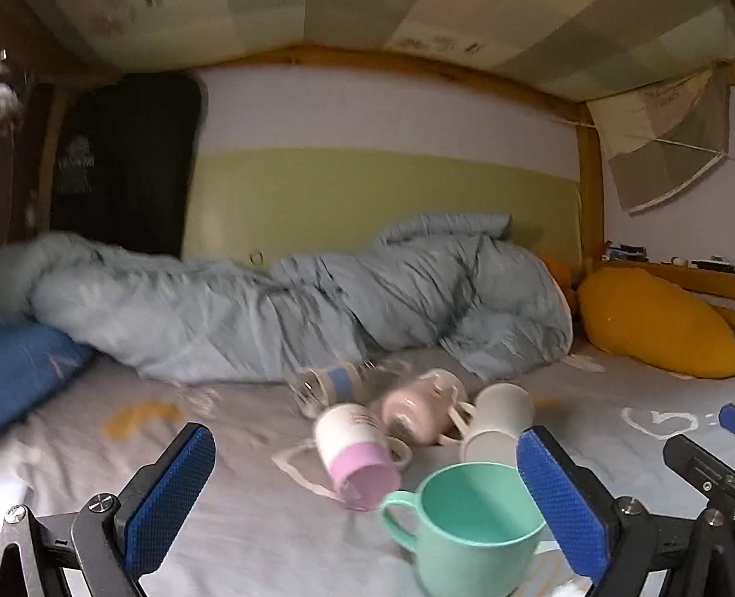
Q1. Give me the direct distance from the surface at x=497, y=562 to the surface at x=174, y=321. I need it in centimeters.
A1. About 60.0 cm.

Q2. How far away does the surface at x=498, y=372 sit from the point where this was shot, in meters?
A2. About 0.641 m.

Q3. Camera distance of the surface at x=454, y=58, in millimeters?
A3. About 914 mm.

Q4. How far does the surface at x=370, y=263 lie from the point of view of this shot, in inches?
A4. About 31.8 in.

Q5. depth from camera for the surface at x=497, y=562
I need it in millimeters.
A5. About 158 mm.

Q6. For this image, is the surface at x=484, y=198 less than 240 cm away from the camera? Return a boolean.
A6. True

